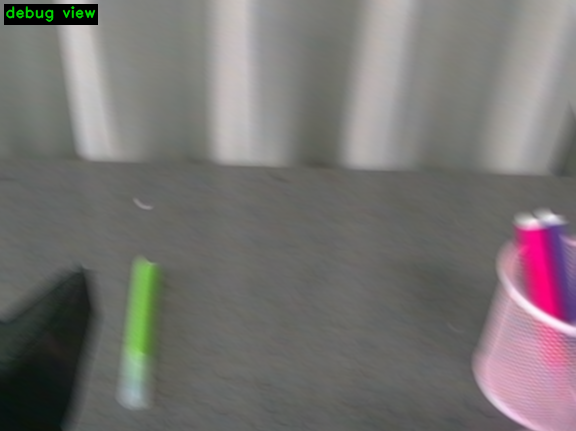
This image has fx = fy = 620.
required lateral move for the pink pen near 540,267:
Right.
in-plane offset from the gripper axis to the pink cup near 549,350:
152 millimetres to the right, 207 millimetres down.
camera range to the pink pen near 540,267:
378 millimetres.
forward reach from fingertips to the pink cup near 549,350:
182 millimetres.
